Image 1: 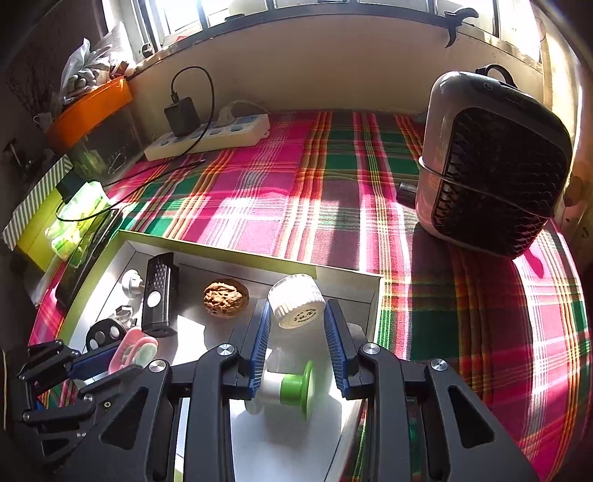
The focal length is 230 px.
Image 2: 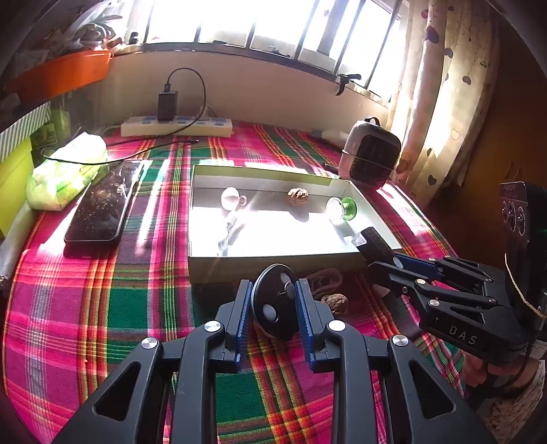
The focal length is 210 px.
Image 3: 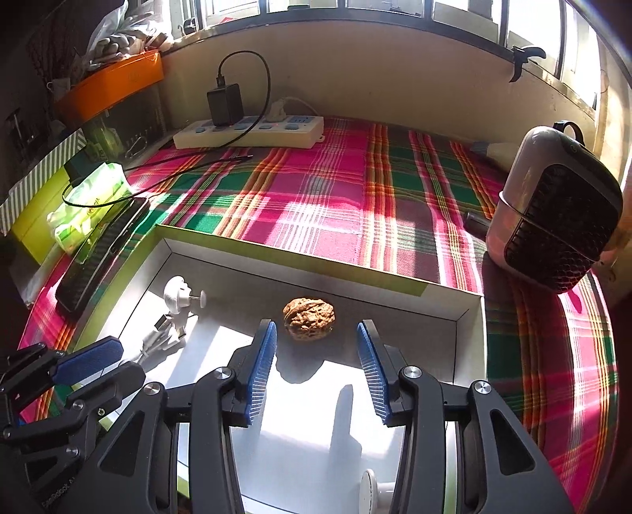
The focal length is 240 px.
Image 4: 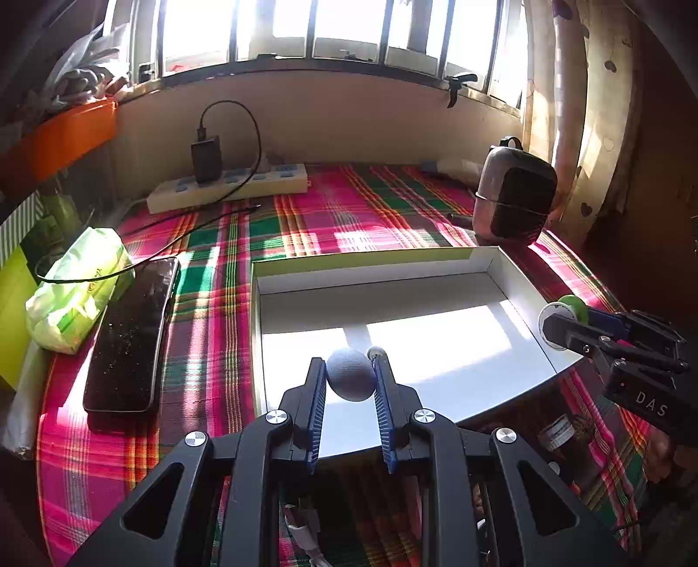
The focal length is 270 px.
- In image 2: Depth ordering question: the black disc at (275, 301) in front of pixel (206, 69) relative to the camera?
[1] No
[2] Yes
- [2] Yes
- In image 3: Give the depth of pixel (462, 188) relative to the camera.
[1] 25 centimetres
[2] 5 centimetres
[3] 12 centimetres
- [1] 25 centimetres
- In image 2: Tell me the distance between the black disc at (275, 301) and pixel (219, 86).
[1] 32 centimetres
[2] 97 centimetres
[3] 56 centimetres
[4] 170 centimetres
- [3] 56 centimetres
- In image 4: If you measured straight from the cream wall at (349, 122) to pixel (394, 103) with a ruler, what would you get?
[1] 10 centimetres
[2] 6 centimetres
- [1] 10 centimetres
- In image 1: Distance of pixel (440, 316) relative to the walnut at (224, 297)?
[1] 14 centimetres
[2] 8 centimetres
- [1] 14 centimetres
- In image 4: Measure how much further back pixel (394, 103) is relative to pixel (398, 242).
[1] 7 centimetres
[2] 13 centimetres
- [2] 13 centimetres
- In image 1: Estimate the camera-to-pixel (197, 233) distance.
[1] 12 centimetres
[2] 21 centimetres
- [2] 21 centimetres
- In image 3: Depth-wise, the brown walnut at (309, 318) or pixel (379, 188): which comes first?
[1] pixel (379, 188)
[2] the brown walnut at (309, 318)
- [2] the brown walnut at (309, 318)
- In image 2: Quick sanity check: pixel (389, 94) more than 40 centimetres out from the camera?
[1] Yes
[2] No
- [1] Yes
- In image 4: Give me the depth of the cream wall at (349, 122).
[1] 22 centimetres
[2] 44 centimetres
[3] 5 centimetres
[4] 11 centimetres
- [2] 44 centimetres
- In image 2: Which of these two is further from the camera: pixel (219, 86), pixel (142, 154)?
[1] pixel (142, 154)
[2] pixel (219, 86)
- [2] pixel (219, 86)
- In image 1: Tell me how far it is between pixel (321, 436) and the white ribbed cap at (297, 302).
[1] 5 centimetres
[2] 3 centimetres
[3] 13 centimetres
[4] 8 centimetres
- [4] 8 centimetres
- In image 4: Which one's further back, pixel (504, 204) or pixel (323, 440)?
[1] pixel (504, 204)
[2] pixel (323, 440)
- [1] pixel (504, 204)
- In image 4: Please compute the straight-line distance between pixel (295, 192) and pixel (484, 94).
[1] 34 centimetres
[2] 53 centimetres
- [2] 53 centimetres
